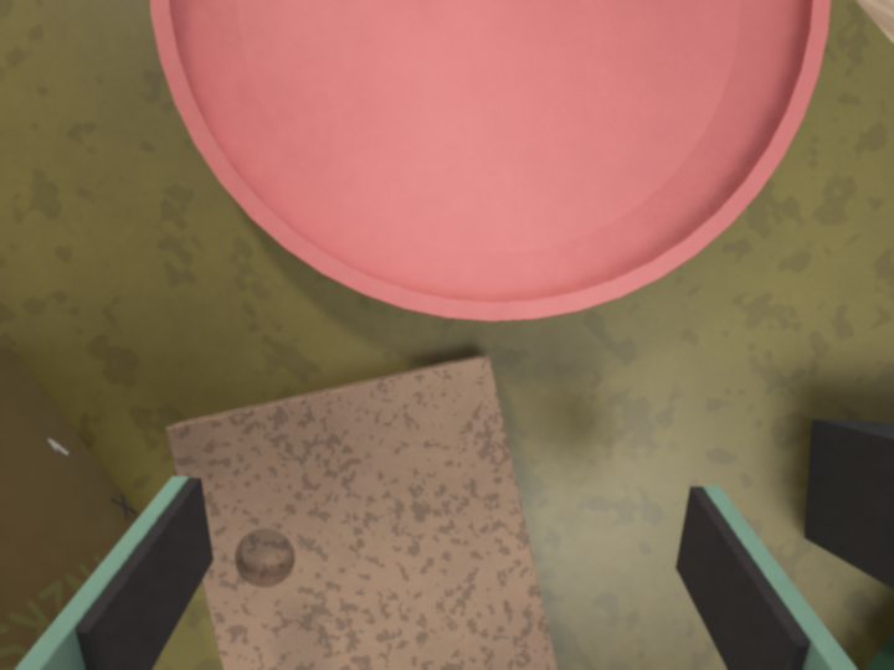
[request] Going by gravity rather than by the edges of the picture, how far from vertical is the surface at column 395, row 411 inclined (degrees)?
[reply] about 90 deg
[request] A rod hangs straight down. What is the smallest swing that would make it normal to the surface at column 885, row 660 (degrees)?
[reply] about 90 deg
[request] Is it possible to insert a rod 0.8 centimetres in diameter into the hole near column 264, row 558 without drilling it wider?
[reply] yep
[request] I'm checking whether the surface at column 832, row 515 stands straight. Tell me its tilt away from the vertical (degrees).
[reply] about 0 deg
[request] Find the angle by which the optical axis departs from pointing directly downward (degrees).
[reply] about 2 deg
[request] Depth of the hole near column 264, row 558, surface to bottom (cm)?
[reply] about 0.5 centimetres
